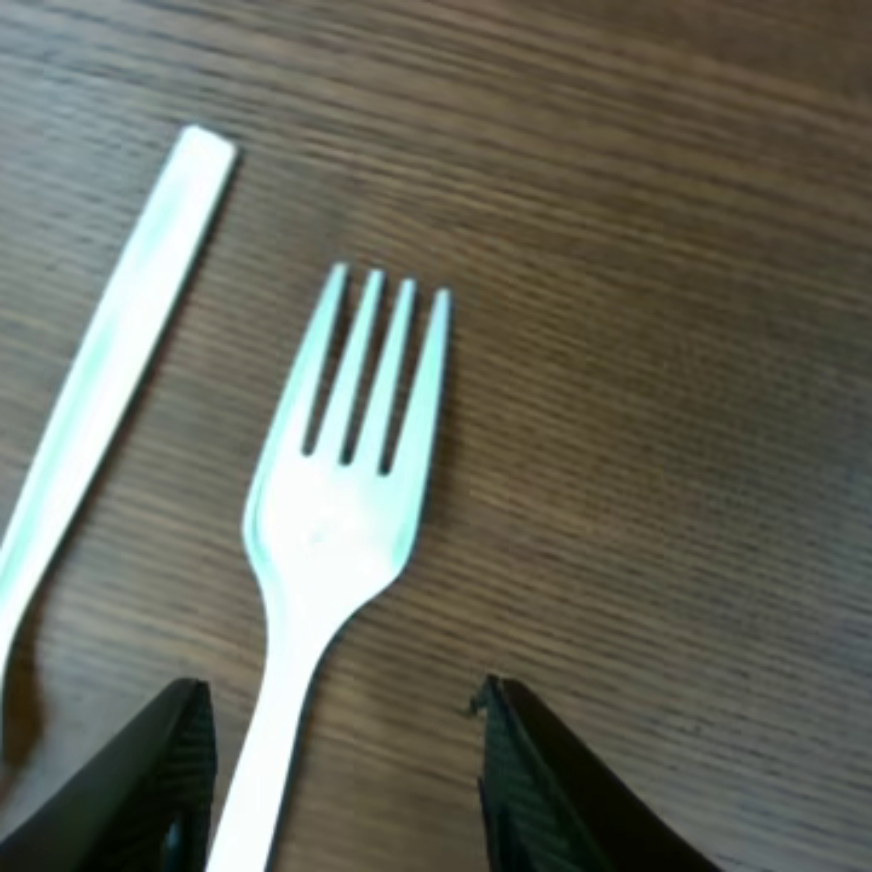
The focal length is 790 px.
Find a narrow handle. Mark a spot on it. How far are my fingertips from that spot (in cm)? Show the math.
Where the fingertips would meet: at (347, 716), depth ≈ 9.5 cm
Narrow handle: at (141, 294), depth ≈ 13.5 cm
Ahead = object depth − fingertip depth = 13.5 − 9.5 = 4.0 cm
Right of the fingertips ≈ -3.6 cm
Down from the fingertips ≈ -5.8 cm
Straight-line distance = √(ahead² + right² + down²) = √(4.0² + (-3.6)² + (-5.8)²) = 7.9 cm
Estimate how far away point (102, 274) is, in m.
0.14
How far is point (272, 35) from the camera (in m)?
0.13
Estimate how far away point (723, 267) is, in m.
0.13
